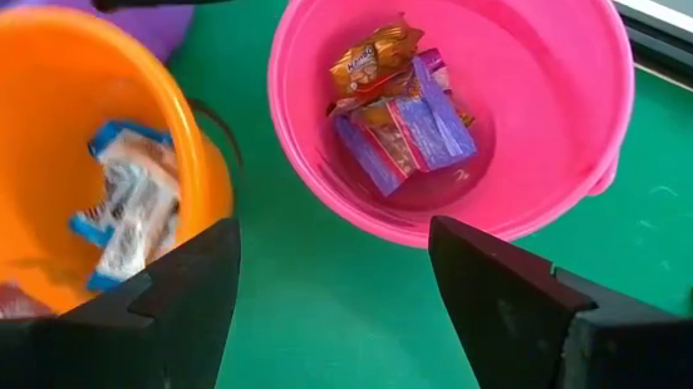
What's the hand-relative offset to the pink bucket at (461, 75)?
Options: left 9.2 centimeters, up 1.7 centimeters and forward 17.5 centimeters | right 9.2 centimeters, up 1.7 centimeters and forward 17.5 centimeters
right 9.2 centimeters, up 1.7 centimeters and forward 17.5 centimeters
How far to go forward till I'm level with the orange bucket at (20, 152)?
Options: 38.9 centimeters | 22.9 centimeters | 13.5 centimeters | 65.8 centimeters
13.5 centimeters
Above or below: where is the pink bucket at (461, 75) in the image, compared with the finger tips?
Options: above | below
above
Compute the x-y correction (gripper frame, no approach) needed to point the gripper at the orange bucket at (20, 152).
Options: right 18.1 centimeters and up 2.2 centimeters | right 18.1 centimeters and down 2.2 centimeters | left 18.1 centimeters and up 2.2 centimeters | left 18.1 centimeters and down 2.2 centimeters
left 18.1 centimeters and down 2.2 centimeters
